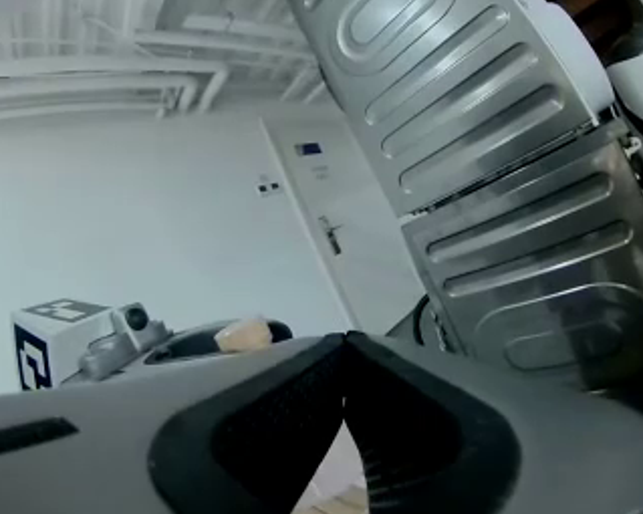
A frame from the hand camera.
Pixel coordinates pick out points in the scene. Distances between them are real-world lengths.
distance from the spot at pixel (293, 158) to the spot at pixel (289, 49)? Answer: Somewhere around 0.89 metres.
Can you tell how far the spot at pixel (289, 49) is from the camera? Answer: 1.76 metres, roughly.
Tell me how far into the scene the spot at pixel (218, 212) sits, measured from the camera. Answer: Maybe 2.00 metres.
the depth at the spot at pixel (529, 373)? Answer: Roughly 0.61 metres from the viewpoint.
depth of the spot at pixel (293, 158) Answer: Maybe 2.43 metres.
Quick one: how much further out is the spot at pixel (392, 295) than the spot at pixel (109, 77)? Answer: The gap is 1.25 metres.
